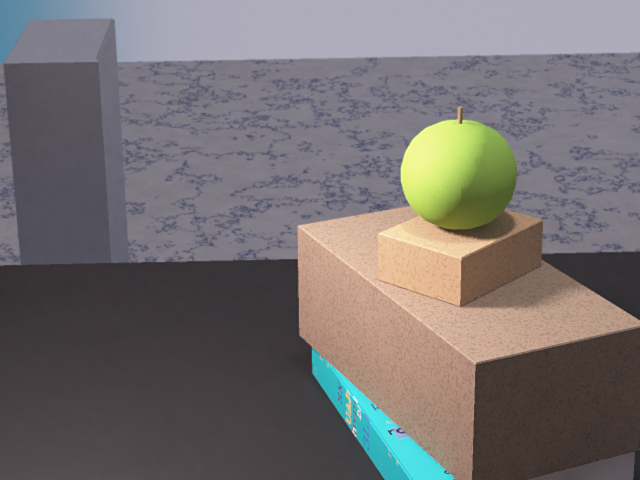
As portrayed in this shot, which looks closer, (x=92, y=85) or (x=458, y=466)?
(x=458, y=466)

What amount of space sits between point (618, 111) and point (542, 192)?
0.75 m

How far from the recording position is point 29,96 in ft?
6.69

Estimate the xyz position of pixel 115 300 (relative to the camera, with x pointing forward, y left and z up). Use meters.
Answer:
(1.186, 0.158, -0.047)

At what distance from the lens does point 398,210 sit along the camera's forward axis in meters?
1.06

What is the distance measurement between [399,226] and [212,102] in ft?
11.87

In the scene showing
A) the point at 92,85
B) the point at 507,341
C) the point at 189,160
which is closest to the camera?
the point at 507,341

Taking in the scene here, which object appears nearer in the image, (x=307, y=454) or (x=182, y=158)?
(x=307, y=454)

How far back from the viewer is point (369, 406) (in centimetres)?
96.4

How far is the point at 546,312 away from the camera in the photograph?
0.90 m

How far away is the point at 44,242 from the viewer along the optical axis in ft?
6.94

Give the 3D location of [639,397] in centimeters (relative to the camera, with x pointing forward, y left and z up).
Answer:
(89.4, -18.6, -9.2)

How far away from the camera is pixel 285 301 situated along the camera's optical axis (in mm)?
1181

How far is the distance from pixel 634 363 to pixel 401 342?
136mm

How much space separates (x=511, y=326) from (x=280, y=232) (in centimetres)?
265.5

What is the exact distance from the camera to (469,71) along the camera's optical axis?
189.38 inches

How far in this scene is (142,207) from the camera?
368.8 centimetres
